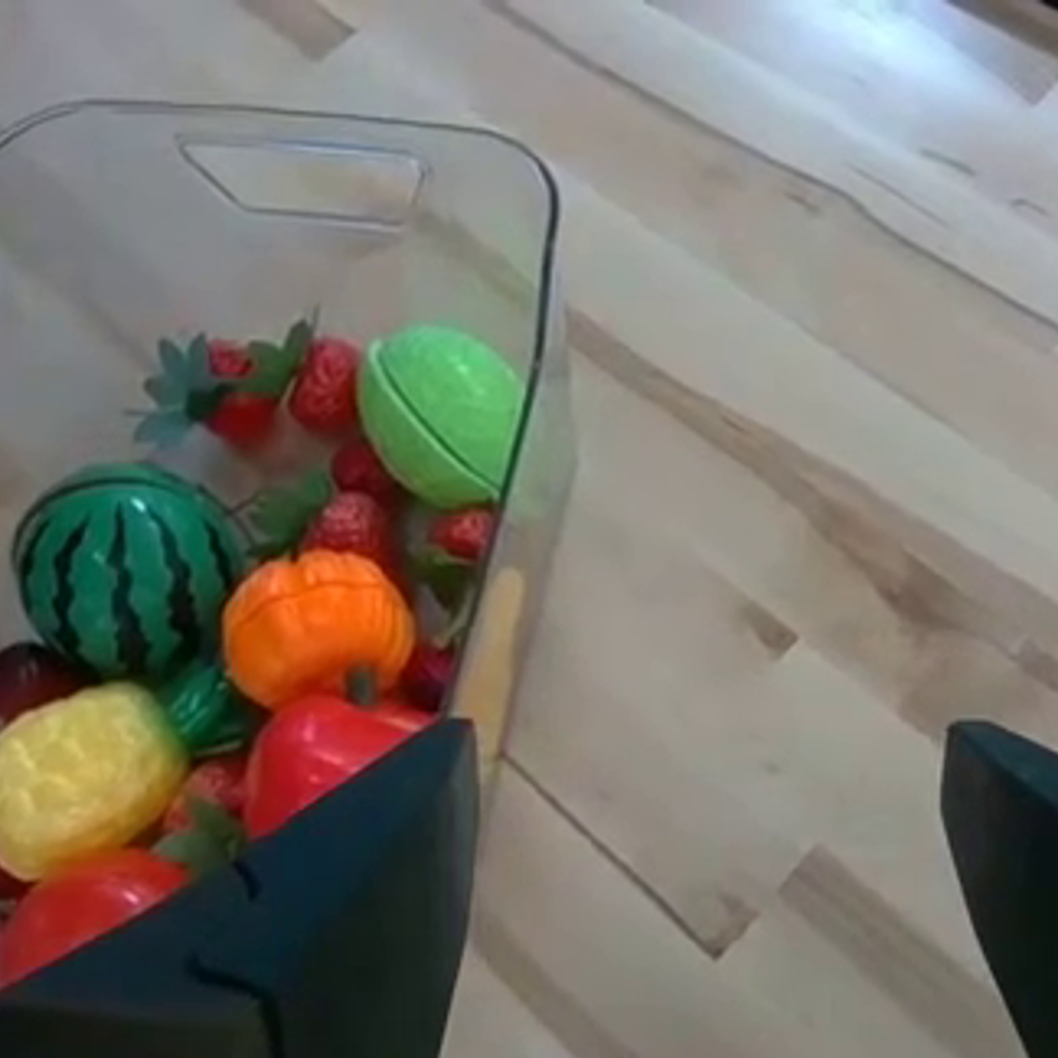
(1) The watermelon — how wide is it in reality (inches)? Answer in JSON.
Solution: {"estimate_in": 2.3}
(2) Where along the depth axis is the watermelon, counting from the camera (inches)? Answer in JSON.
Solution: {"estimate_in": 11.4}
